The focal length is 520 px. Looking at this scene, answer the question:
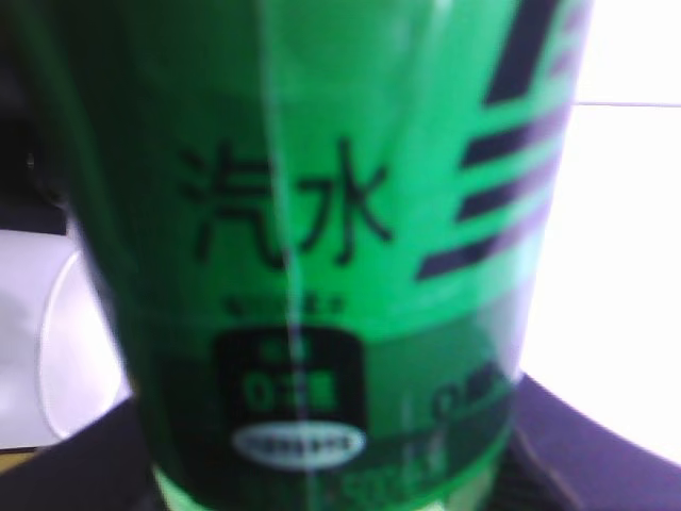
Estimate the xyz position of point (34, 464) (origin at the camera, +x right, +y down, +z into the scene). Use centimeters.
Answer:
(-3.8, 2.8, 6.4)

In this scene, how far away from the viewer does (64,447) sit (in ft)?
0.22

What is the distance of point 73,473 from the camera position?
62 millimetres

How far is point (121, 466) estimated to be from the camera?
6.3cm

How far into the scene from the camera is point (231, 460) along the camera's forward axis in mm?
66

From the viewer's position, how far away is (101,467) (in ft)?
0.21

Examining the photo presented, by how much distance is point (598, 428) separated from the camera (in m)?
0.07

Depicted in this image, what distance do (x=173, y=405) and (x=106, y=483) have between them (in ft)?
0.04

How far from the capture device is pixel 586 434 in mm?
70

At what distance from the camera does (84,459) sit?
0.07 m

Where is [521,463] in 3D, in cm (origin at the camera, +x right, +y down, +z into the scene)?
(2.1, 2.7, 6.3)

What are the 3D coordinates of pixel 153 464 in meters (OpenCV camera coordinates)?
(-0.023, 0.028, 0.064)

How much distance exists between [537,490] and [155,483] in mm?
42

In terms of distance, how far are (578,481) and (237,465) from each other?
0.04m

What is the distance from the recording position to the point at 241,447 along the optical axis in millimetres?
65
